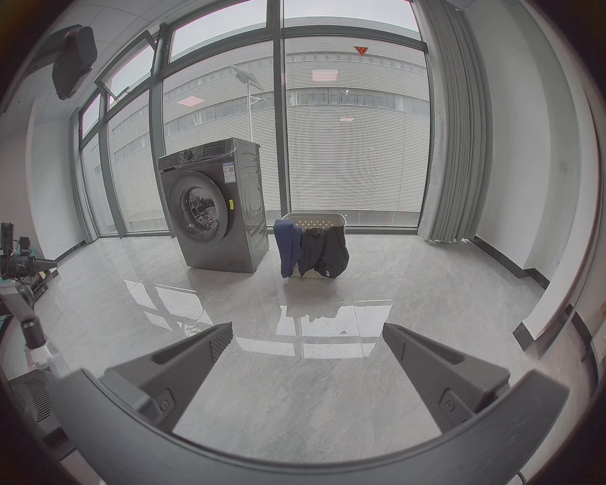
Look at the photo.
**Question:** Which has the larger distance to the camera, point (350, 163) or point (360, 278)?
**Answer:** point (350, 163)

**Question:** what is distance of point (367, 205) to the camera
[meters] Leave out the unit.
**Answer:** 1.59

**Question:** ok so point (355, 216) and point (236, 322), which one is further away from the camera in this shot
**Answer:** point (355, 216)

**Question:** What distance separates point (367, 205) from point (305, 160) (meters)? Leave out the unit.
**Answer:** 0.76

